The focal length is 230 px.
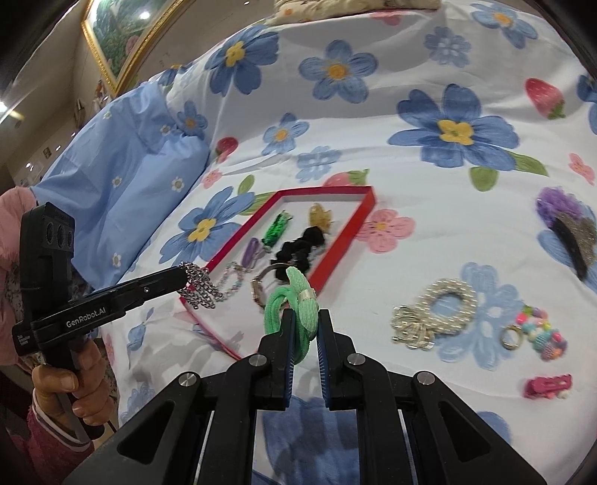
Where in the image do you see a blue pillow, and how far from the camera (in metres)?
[122, 156], 0.633 metres

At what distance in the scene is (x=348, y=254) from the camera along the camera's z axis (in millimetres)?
286

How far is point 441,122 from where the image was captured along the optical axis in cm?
35.7

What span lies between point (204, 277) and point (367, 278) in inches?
6.77

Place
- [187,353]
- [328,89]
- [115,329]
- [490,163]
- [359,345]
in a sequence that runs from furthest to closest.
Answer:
[328,89]
[115,329]
[490,163]
[187,353]
[359,345]

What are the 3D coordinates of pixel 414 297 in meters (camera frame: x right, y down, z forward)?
(0.111, 0.042, 0.209)

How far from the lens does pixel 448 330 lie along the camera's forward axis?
0.169 m

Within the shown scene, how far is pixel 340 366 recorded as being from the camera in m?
0.079

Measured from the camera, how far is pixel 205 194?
62.4 centimetres

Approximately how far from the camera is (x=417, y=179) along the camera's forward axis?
1.038 ft

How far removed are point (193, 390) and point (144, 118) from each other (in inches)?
40.57

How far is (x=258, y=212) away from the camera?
43.5 centimetres

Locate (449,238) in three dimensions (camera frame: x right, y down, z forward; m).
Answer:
(0.173, -0.021, 0.232)

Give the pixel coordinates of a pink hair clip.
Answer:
(548, 386)

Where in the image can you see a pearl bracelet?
(446, 300)

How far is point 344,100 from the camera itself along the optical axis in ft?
1.461

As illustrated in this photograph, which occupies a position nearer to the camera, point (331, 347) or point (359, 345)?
point (331, 347)

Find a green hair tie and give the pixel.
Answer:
(295,298)

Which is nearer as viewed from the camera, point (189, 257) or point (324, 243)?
point (324, 243)

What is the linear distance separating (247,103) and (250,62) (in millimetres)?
131

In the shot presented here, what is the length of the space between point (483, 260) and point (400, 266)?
0.328 ft

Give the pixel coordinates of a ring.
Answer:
[504,344]
